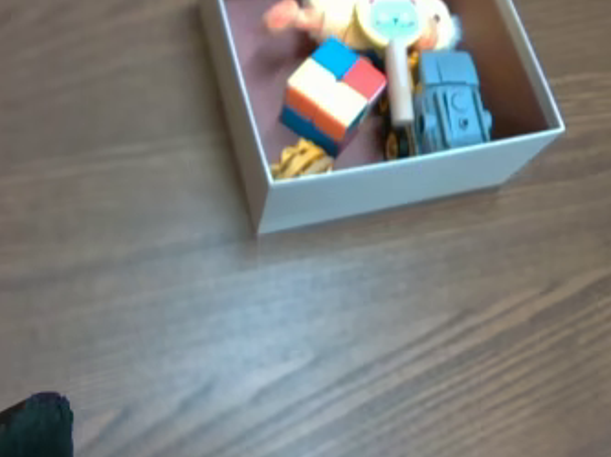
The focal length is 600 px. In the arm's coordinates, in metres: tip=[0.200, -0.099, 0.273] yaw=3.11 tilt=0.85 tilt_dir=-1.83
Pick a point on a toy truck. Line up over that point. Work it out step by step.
Toy truck: at (455, 122)
Where the gripper would land: (239, 435)
Error right in the image ≈ 0.114 m
Error up in the image ≈ 0.188 m
Image right, in the arm's axes = (cos(yaw), sin(yaw)) = (cos(3.11), sin(3.11)) = (-1.000, 0.032)
Image up, in the arm's axes = (-sin(yaw), cos(yaw)) = (-0.032, -1.000)
Move = error right × image right + error up × image up = 0.114 × (-1.000, 0.032) + 0.188 × (-0.032, -1.000) = (-0.120, -0.184) m
Target = tip + move = (0.200, -0.099) + (-0.120, -0.184) = (0.080, -0.283) m
Distance to move = √((-0.120)² + (-0.184)²) = 0.220 m
Lined up already (within 0.02 m)? 0.220 ≥ 0.02, so no
